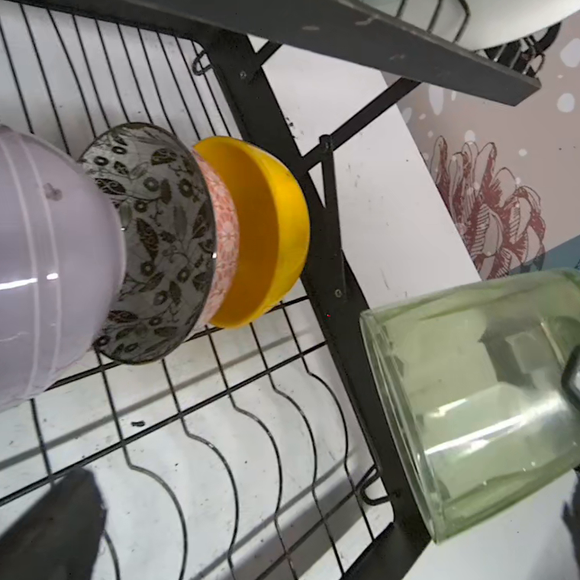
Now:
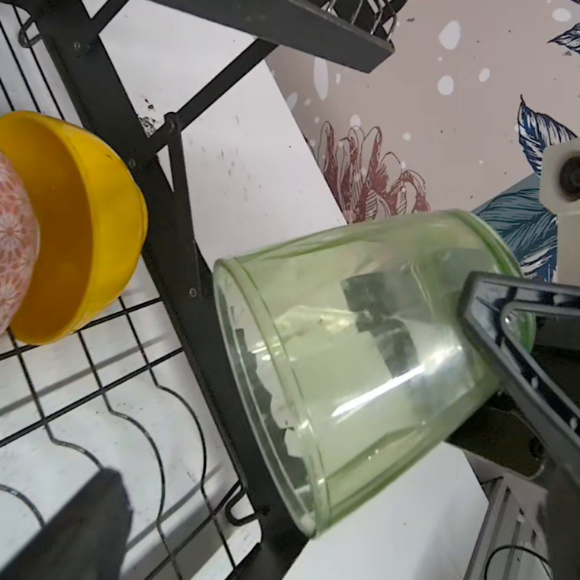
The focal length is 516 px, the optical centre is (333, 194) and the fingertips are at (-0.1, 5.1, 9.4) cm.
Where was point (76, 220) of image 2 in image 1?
[262, 228]
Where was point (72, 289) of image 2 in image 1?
[254, 284]
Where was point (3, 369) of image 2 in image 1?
[197, 345]
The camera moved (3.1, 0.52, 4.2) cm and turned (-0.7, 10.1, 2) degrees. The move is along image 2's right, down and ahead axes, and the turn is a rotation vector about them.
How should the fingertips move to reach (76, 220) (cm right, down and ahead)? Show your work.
Same point in image 1: (262, 228)
Lens distortion: small
Without the rotation = (262, 228) rotated by (0.7, -10.1, -2) degrees = (167, 227)
Shift in x = 167 - 76 = 91 px
Pixels from centre = 167 - 333 = -166 px
Depth = (focal length * move right - pixels from centre * move ahead) / shift = (516 * 3.1 - (-166) * 4.2) / 91 = (1599.6 - (-697.2)) / 91 = 2296.8 / 91 = 25.2 cm
Right of the camera = (x - centre x) * depth / focal length = (76 - 333) * 25.2 / 516 = -12.6 cm
Down from the camera = (y - centre y) * depth / focal length = (220 - 194) * 25.2 / 516 = 1.3 cm
Offset = (right, down, depth) - fingertips = (-12.6, 1.3, 25.2) - (-0.1, 5.1, 9.4) = (-12.5, -3.8, 15.8) cm
Between the fingers? no
